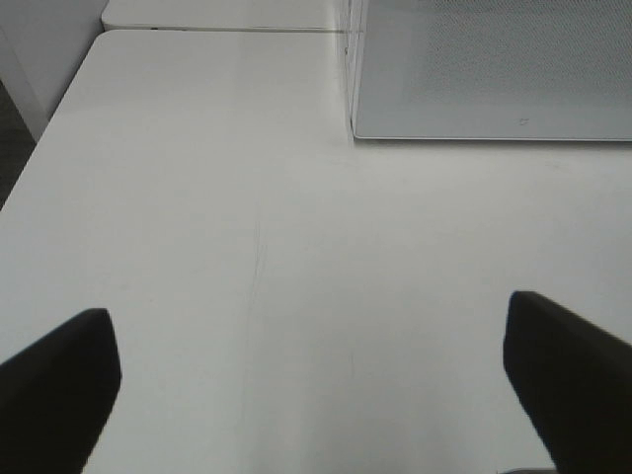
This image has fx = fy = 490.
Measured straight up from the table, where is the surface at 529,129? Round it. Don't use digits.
one inch
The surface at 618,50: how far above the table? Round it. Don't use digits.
five inches
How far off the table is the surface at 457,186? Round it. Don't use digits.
zero inches
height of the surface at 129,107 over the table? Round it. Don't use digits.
zero inches
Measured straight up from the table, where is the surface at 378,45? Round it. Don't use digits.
five inches
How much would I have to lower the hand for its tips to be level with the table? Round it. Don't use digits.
nine inches
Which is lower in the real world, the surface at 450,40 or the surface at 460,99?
the surface at 460,99
